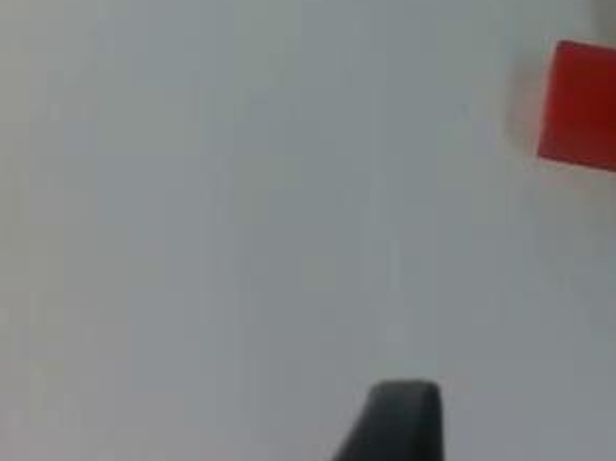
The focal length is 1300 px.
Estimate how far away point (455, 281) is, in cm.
39.0
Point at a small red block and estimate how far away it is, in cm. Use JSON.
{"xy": [595, 107], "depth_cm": 38.5}
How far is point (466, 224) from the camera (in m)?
0.398
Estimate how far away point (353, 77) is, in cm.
41.4
